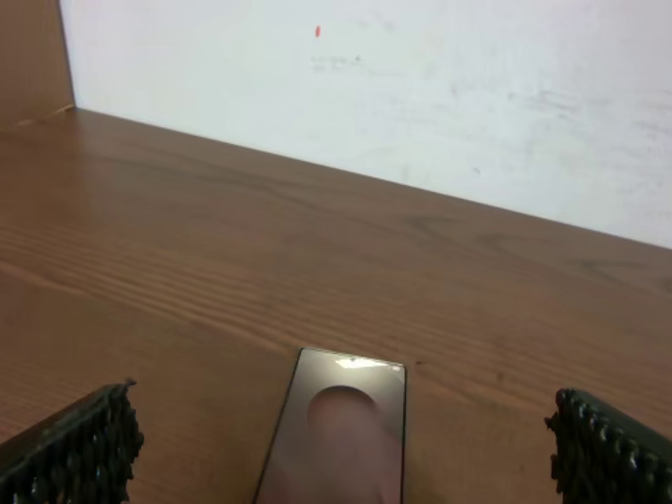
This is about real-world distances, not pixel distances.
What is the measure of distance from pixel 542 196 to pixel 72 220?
0.54m

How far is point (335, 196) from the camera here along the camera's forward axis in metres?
0.56

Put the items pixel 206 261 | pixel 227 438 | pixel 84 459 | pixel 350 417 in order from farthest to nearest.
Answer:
pixel 206 261
pixel 350 417
pixel 227 438
pixel 84 459

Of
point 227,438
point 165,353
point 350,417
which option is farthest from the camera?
point 165,353

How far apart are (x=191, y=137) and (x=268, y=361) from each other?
439 millimetres

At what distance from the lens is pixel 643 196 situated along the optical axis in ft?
1.82

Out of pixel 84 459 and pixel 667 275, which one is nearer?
pixel 84 459

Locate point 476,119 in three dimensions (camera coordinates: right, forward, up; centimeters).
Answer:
(17.5, 55.8, 16.5)

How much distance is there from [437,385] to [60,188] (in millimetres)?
428

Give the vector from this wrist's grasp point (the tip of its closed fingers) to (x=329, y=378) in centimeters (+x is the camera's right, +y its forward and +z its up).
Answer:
(-0.8, 21.2, -5.1)

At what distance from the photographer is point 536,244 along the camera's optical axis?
532mm

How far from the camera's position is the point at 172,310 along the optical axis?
35.4cm

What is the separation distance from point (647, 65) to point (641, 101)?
0.129 feet

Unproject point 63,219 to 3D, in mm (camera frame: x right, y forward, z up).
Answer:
(-257, 440, 31)

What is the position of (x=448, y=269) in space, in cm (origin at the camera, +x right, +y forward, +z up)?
(11.4, 45.7, -1.8)

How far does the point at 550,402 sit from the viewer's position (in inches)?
12.76

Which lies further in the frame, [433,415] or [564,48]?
[564,48]

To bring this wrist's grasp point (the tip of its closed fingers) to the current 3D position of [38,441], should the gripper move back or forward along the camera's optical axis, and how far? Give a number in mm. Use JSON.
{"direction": "back", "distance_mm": 23}

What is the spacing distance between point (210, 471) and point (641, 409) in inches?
12.18

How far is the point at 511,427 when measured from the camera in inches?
11.87

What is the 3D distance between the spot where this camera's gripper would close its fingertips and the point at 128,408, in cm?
4.8

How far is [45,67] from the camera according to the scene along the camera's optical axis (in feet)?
2.04

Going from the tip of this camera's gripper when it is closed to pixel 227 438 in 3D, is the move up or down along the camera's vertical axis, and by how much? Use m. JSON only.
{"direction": "down", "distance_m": 0.076}

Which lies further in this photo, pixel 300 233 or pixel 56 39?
pixel 56 39

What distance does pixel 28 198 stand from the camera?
1.517ft

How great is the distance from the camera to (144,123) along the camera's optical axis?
0.67m

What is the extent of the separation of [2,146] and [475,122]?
22.34 inches
